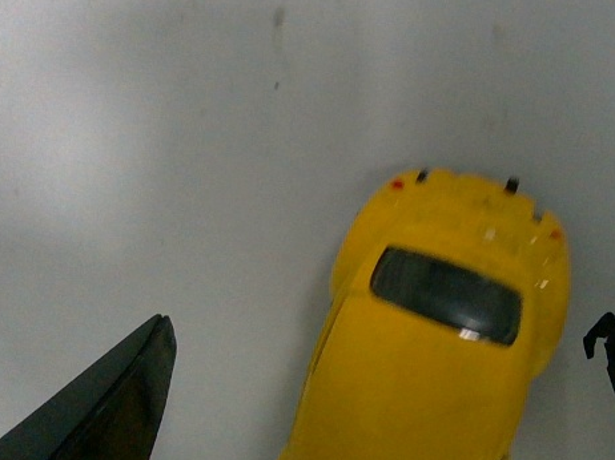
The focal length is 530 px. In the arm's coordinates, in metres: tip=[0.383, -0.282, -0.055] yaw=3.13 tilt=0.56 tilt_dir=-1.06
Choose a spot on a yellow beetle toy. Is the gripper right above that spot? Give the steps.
Yellow beetle toy: pixel (439, 386)
Where the gripper would land: (378, 318)
Offset right in the image ~ 0.013 m
Offset up in the image ~ -0.006 m
Image right, in the arm's axes = (cos(yaw), sin(yaw)) = (cos(3.13), sin(3.13)) = (-1.000, 0.012)
Image up, in the arm's axes = (-sin(yaw), cos(yaw)) = (-0.012, -1.000)
Move = offset right * image right + offset up * image up = 0.013 * (-1.000, 0.012) + (-0.006) * (-0.012, -1.000) = (-0.013, 0.006) m
Goal = tip + move = (0.383, -0.282) + (-0.013, 0.006) = (0.370, -0.276) m
Length of the move = sqrt((-0.013)**2 + 0.006**2) = 0.014 m
Lined up (within 0.02 m)? 0.014 < 0.02, so yes
